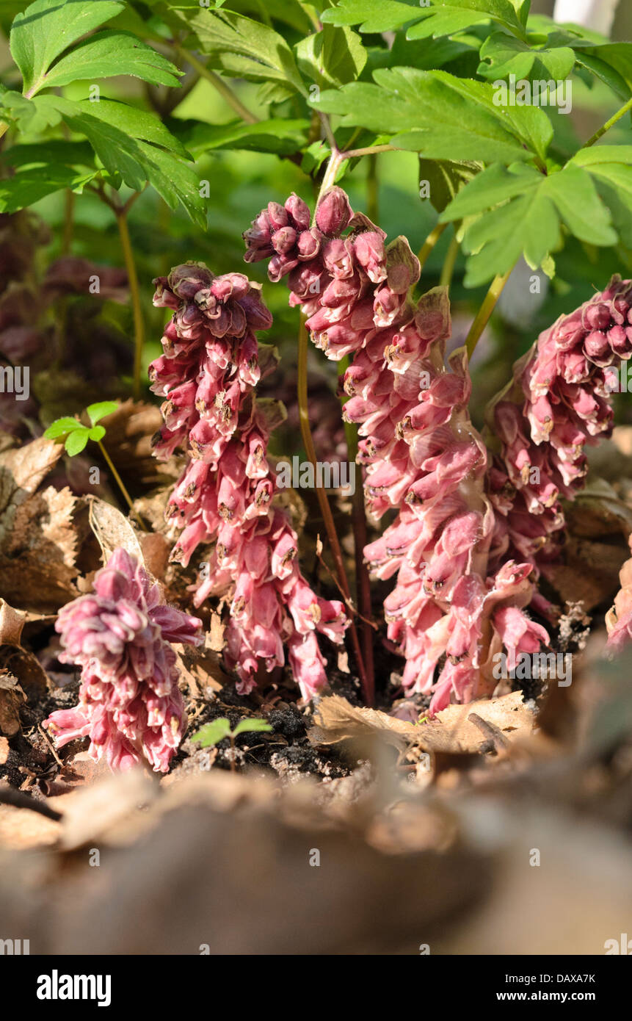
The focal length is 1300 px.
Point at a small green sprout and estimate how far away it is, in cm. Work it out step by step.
Location: (93, 433)
Edges: (68, 416), (146, 530)
Apparent size = √((146 - 68)² + (530 - 416)²) = 138 px
Real size ≈ 3.6 cm
Depth = focal length × real size / apparent size = 1300 × 3.6 / 138 = 33.9 cm
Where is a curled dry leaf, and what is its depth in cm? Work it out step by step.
Location: (420, 734)
Edges: (308, 732), (531, 722)
Apparent size = √((531 - 308)² + (732 - 722)²) = 223 px
Real size ≈ 5.3 cm
Depth = focal length × real size / apparent size = 1300 × 5.3 / 223 = 30.9 cm
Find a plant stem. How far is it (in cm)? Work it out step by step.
Location: (321, 492)
Edges: (300, 317), (365, 694)
Apparent size = √((365 - 300)² + (694 - 317)²) = 383 px
Real size ≈ 10.0 cm
Depth = focal length × real size / apparent size = 1300 × 10.0 / 383 = 33.9 cm
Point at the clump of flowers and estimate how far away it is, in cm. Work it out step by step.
Location: (407, 444)
Edges: (326, 195), (489, 689)
Apparent size = √((489 - 326)² + (689 - 195)²) = 520 px
Real size ≈ 12.6 cm
Depth = focal length × real size / apparent size = 1300 × 12.6 / 520 = 31.5 cm
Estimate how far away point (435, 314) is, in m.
0.307
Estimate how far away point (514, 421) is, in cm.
32.8
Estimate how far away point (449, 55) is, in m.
0.353
